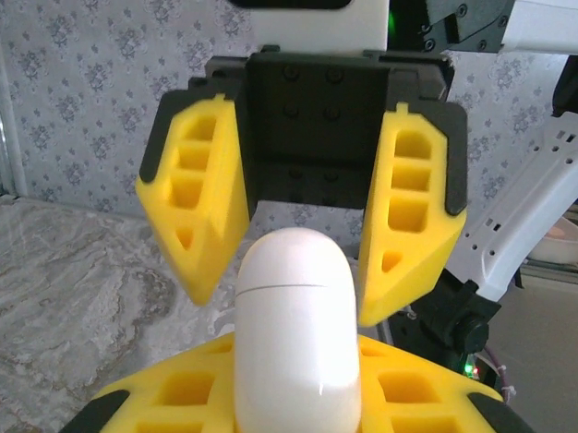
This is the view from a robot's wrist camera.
<question>Depth of point (50, 90) from the viewer?</question>
<answer>0.655 m</answer>
<question>I want the one farther from the camera, point (170, 139) or point (247, 402).</question>
<answer>point (170, 139)</answer>
<question>Judging by depth only, is the charging case @ (296, 339) nearer to the viewer than point (278, 68)? Write 1 for yes and 0 for no.</question>
<answer>1</answer>
<question>Let me check the distance from point (278, 68) to the charging case @ (296, 339).</question>
<answer>0.106 m</answer>
